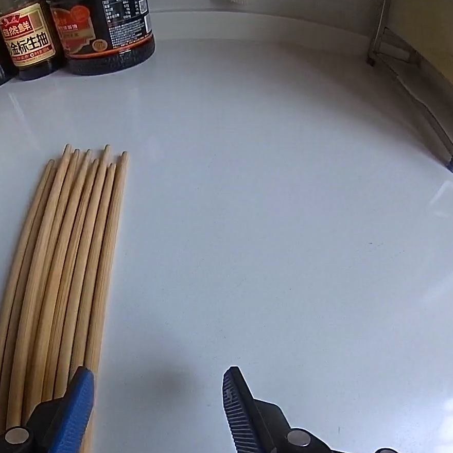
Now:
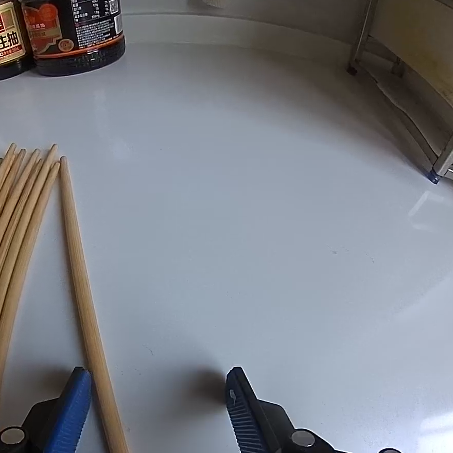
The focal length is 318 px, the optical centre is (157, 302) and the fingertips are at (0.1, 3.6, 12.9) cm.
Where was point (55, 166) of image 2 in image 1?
[112, 165]
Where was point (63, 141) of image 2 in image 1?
[113, 141]
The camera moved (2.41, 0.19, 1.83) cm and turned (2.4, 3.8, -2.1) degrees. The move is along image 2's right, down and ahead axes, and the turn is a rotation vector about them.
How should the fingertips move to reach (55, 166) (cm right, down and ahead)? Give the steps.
Same point in image 1: (112, 165)
Lens distortion: too large to triangulate
Estimated depth: about 17.9 cm
Right of the camera: about -6.4 cm
Down from the camera: about -8.6 cm
Offset = (right, down, depth) - fingertips = (-6.4, -8.6, 17.9) - (0.1, 3.6, 12.9) = (-6.5, -12.2, 5.0) cm
Between the fingers? no
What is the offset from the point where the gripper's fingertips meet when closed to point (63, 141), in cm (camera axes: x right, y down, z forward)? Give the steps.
Same point in image 1: (113, 141)
Lens distortion: too large to triangulate
Estimated depth: about 19.8 cm
Right of the camera: about -6.8 cm
Down from the camera: about -11.5 cm
Offset = (right, down, depth) - fingertips = (-6.8, -11.5, 19.8) - (0.1, 3.6, 12.9) = (-6.9, -15.1, 6.9) cm
Between the fingers? no
